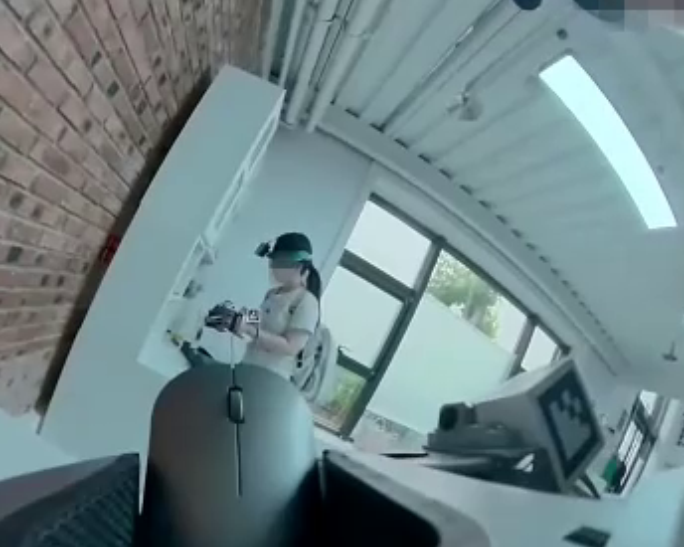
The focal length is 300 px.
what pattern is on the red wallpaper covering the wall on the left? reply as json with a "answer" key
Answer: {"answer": "that wall isn't wallpapered, it's bare brick"}
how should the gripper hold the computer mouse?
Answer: gently, by its sides
Give me the depth of pixel (380, 162). Answer in a sentence.
Answer: Relative to the camera, pixel (380, 162) sits at a depth of 2722 millimetres.
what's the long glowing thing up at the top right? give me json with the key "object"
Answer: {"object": "ceiling light"}
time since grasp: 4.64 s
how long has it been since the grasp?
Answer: 4.64 s
